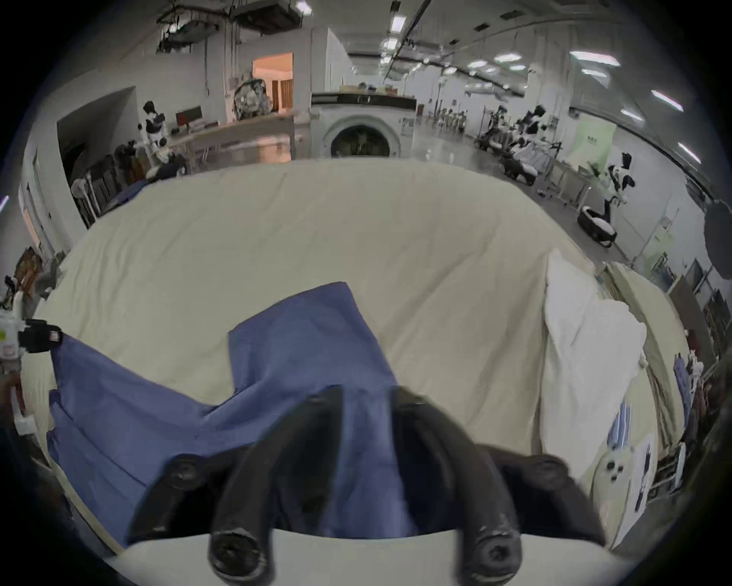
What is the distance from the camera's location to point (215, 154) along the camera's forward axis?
3223 mm

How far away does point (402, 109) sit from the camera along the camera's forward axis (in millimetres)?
874

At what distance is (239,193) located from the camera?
456 mm

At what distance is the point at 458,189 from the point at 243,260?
1.824 feet

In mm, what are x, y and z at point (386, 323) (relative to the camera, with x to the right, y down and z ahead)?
(23, 34, 240)

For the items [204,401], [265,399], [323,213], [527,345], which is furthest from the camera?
[323,213]

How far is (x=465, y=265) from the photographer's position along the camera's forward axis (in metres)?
0.311

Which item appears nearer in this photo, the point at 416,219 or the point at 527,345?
the point at 527,345

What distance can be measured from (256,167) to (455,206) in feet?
2.146

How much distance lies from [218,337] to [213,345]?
0.037ft

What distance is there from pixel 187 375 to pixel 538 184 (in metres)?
5.199

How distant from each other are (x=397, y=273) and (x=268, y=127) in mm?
1174

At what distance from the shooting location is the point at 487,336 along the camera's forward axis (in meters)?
0.233

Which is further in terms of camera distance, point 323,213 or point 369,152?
point 369,152

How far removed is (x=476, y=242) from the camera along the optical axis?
357 mm

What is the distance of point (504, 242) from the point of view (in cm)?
37.1

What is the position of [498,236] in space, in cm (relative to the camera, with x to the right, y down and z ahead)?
(27.2, -11.5, 38.0)

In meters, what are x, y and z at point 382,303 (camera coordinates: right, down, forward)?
(0.020, 0.012, 0.258)

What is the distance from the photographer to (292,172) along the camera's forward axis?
0.546 metres

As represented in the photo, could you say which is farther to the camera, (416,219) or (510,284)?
(416,219)

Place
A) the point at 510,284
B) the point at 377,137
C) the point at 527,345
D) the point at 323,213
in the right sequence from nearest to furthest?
the point at 527,345 < the point at 510,284 < the point at 323,213 < the point at 377,137

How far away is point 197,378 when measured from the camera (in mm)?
179

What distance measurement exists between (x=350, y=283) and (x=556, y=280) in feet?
1.220
